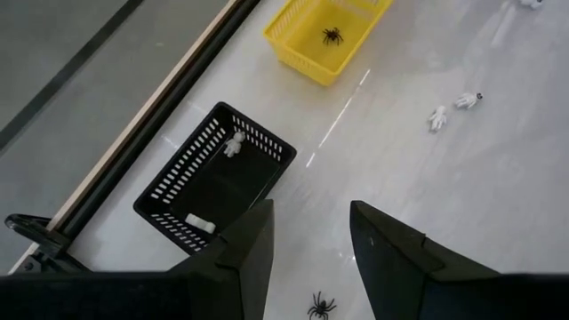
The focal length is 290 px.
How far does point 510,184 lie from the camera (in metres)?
0.358

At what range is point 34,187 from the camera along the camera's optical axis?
1.296 metres

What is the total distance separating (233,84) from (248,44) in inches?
2.67

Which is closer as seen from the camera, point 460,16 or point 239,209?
point 239,209

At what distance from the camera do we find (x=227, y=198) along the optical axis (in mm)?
359

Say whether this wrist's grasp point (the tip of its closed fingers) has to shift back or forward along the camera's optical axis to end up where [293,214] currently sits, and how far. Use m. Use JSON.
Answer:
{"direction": "forward", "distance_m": 0.248}

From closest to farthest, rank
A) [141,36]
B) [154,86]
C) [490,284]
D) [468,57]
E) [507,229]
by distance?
[490,284] < [507,229] < [468,57] < [154,86] < [141,36]

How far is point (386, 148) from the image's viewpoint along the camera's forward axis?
0.376 m

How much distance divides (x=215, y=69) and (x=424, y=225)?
350mm

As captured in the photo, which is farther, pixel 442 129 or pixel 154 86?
pixel 154 86

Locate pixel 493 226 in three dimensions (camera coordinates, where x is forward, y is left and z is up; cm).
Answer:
(34.5, -25.0, -7.6)

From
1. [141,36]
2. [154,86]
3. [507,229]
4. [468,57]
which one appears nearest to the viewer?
[507,229]

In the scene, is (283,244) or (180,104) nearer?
(283,244)

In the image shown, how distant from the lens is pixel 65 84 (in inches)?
56.97

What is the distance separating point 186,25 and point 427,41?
56.20 inches

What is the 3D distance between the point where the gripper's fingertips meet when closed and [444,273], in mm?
57

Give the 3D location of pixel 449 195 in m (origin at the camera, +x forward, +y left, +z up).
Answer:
(0.357, -0.202, -0.040)

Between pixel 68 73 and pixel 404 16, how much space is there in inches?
66.13

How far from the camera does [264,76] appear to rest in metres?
0.411

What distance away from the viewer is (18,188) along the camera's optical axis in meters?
1.298

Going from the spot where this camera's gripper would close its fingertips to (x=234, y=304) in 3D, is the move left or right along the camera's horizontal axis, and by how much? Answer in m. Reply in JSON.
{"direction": "left", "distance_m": 0.020}

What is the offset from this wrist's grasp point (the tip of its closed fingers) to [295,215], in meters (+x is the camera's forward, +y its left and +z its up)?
(0.247, 0.000, -0.046)

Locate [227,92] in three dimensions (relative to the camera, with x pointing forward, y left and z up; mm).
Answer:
(406, 85, 101)

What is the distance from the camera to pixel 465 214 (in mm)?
350

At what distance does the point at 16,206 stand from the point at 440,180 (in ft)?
5.522

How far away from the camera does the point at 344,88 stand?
0.402 m

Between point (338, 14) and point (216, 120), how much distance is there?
0.825 ft
